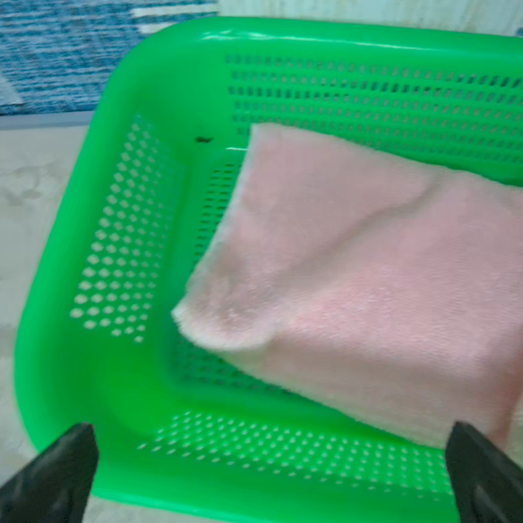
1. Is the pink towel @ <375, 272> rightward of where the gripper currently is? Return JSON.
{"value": true}
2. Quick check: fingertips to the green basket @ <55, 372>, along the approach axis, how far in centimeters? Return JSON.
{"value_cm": 6.8}
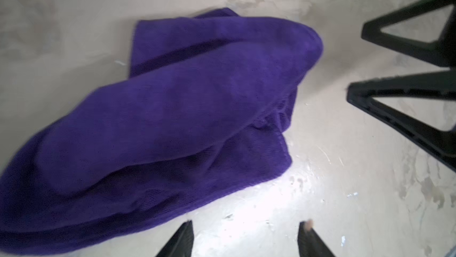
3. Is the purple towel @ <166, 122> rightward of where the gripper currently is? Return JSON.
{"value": false}
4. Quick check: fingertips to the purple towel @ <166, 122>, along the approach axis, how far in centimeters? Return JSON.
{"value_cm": 3.2}
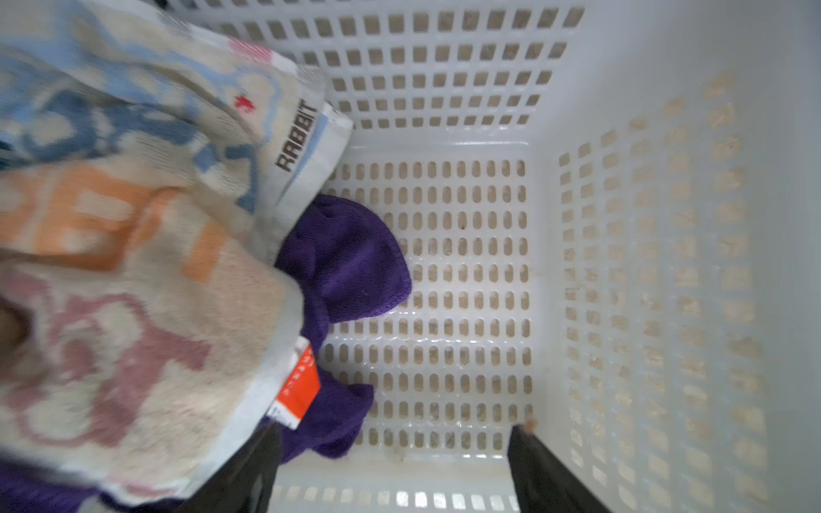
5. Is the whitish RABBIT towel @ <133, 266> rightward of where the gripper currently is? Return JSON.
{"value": false}
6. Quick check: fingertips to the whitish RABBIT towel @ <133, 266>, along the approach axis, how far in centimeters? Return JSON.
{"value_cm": 3.5}
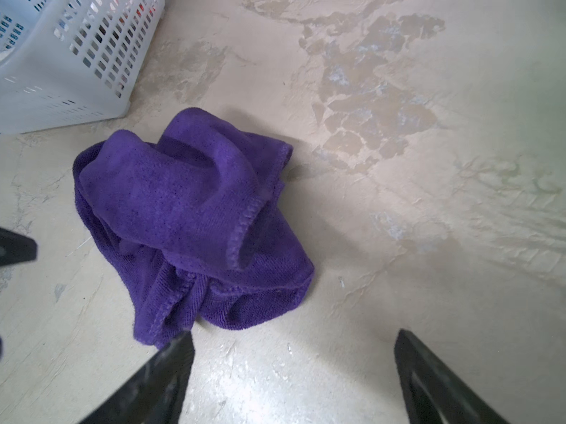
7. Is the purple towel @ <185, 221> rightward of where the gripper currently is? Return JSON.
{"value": false}
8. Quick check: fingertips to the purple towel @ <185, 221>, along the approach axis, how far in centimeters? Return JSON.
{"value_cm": 4.3}
